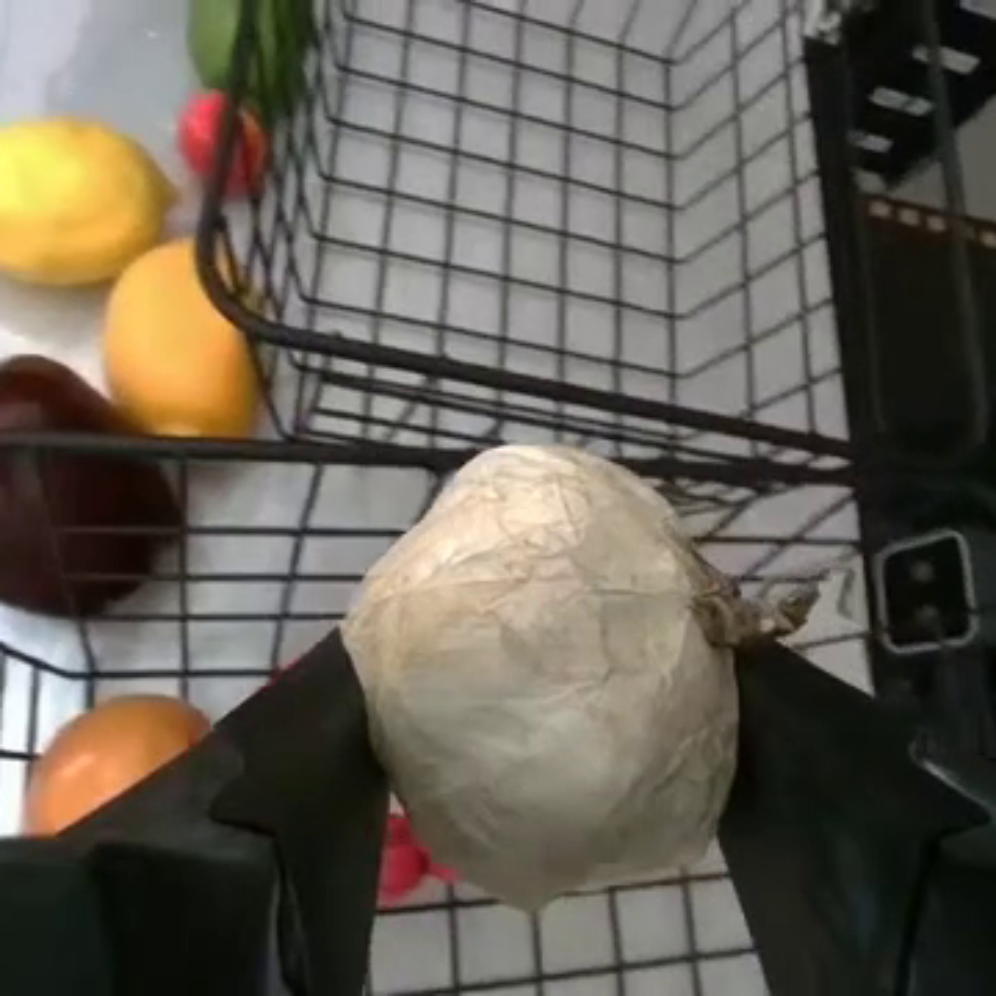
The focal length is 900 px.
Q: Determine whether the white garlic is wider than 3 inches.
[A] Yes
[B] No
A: B
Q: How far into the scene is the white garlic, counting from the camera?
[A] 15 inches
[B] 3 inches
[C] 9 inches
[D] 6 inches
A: B
